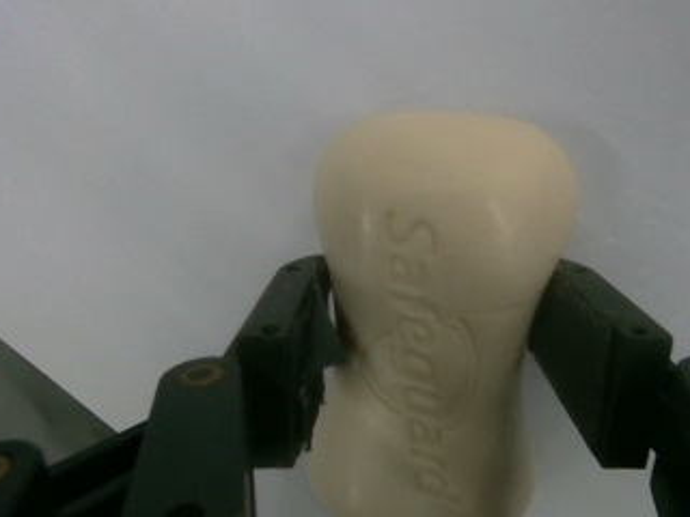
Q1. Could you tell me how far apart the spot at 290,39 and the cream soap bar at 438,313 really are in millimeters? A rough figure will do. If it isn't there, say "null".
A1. 74 mm

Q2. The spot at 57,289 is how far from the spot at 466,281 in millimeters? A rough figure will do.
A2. 122 mm

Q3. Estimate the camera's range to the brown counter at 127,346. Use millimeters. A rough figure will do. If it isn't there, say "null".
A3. null

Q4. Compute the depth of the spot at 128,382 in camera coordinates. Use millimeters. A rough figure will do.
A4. 146 mm

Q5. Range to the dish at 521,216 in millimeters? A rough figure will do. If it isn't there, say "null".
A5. null

